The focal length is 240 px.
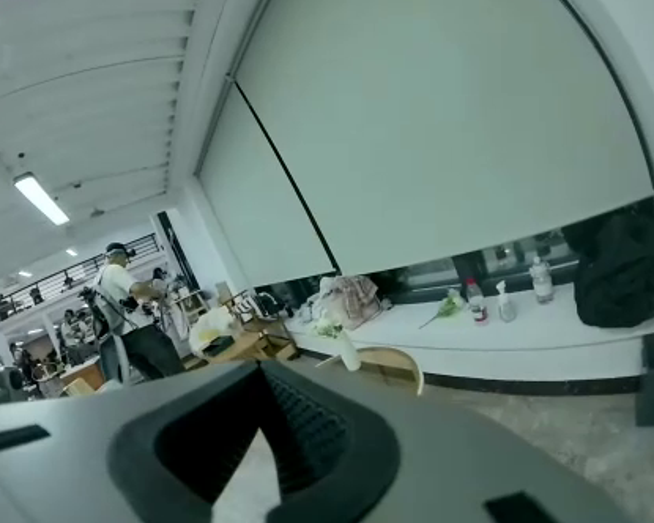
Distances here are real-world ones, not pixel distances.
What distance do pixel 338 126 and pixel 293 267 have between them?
131.5 cm

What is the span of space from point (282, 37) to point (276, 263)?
1.96m

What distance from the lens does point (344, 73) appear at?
108.4 cm

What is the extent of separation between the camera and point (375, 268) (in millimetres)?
1584

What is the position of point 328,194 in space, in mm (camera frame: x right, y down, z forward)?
(20, -446, 1576)

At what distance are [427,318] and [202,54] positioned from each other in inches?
97.99

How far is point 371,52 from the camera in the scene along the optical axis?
3.116 feet

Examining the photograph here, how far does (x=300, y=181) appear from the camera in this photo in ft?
5.55

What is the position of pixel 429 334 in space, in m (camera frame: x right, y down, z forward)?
(0.531, 0.371, 1.215)

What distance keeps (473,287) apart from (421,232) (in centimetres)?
38.5

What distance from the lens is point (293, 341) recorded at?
243.5 cm

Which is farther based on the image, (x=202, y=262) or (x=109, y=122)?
(x=202, y=262)

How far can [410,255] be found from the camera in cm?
137.6

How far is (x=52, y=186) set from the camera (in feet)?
4.77

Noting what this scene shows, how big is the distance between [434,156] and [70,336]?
5914 millimetres

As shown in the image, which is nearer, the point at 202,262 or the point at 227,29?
the point at 227,29

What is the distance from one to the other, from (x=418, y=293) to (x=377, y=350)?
0.58 m

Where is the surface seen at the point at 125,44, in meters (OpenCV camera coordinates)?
(-1.329, -1.583, 0.893)

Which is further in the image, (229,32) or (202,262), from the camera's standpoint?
(202,262)

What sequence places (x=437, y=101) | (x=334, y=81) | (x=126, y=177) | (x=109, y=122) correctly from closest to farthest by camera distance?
(x=437, y=101) < (x=334, y=81) < (x=109, y=122) < (x=126, y=177)

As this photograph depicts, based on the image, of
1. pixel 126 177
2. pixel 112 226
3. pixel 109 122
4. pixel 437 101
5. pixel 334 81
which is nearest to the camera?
pixel 437 101

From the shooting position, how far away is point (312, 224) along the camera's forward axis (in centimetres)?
180.4

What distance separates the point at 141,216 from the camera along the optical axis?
3.09 metres
